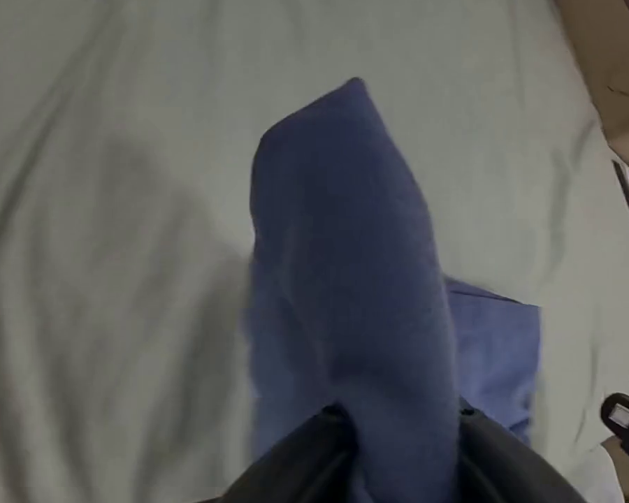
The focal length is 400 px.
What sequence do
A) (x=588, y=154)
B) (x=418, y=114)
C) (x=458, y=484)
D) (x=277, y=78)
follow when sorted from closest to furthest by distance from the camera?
(x=458, y=484), (x=277, y=78), (x=418, y=114), (x=588, y=154)

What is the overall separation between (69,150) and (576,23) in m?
1.21

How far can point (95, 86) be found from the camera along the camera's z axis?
23.7 cm

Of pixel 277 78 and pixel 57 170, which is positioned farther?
pixel 277 78

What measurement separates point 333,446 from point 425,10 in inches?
21.22

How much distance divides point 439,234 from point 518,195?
0.548 ft

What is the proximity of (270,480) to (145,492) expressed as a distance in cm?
18.2

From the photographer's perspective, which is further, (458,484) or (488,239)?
(488,239)

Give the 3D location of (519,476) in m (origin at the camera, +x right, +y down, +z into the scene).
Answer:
(0.036, 0.044, 0.060)

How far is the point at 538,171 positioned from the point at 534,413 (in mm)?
328

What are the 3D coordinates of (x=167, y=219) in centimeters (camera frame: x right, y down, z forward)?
(-9.4, -1.9, 24.6)

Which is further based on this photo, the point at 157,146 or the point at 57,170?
the point at 157,146

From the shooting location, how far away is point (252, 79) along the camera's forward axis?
29.9 cm

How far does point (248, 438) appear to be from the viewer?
233 mm

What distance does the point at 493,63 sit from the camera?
505mm

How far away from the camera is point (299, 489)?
7.0 centimetres

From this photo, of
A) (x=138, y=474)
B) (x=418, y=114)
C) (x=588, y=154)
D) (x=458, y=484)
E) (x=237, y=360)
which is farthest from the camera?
(x=588, y=154)

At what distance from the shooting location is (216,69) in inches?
11.22

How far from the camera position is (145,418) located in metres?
0.21

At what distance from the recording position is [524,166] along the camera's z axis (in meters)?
0.47

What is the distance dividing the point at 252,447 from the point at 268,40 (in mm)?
314

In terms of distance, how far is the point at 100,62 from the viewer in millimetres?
241

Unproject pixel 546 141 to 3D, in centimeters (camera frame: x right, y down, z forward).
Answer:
(35.4, -17.1, 52.5)
